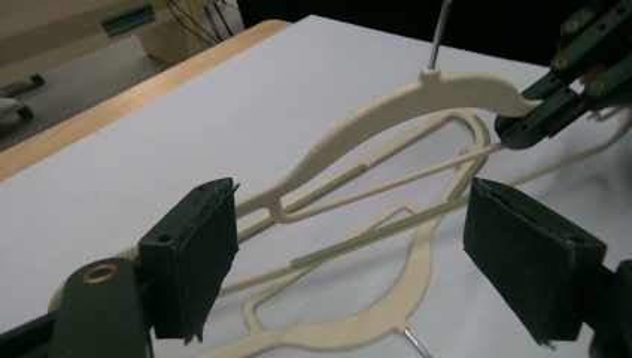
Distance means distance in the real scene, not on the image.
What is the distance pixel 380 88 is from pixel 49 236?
359 millimetres

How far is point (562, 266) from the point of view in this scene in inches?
2.49

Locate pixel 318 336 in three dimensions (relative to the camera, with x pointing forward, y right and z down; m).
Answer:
(0.197, 0.002, 0.097)

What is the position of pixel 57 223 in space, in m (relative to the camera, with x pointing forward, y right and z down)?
(0.271, -0.219, 0.038)

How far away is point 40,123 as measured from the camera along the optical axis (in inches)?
55.92

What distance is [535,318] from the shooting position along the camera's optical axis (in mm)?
71

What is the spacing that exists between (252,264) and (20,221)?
0.698 ft

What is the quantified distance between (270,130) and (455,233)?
20.6 cm

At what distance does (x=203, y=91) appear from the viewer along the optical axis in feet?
1.34

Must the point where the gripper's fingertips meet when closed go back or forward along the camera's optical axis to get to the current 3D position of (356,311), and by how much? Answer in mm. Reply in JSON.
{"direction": "forward", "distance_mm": 96}

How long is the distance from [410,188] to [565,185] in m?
0.13

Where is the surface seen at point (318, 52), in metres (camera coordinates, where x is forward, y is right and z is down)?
(0.466, 0.005, -0.181)

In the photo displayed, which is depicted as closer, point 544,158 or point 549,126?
point 549,126

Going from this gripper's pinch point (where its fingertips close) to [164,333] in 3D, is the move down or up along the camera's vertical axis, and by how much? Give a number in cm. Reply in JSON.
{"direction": "down", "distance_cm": 2.6}

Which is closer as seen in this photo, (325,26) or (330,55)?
(330,55)

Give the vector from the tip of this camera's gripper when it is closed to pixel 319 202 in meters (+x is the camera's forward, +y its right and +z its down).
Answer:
(0.161, -0.007, 0.014)

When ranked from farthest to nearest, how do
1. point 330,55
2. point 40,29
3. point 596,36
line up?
point 40,29 → point 330,55 → point 596,36

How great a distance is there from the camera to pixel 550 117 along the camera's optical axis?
0.557ft

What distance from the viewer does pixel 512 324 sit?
0.20m

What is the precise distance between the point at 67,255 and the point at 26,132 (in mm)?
1566

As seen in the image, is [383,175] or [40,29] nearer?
[383,175]

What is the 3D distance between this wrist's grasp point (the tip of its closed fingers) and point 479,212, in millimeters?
42

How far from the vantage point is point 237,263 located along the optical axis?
0.776 ft

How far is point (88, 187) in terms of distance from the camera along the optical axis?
299 mm

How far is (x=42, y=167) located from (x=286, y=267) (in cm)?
27.9

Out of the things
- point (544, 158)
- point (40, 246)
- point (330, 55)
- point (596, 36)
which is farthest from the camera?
point (330, 55)

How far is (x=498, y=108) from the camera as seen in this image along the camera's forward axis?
161mm
